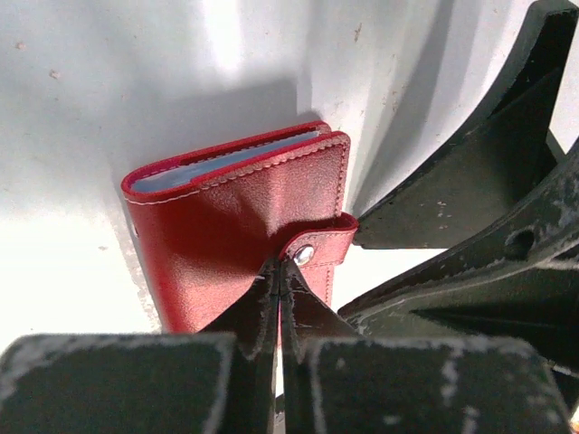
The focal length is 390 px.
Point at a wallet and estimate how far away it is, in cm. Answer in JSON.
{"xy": [235, 203], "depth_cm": 12.3}
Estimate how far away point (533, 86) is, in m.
0.138
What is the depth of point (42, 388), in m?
0.031
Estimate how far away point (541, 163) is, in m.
0.154
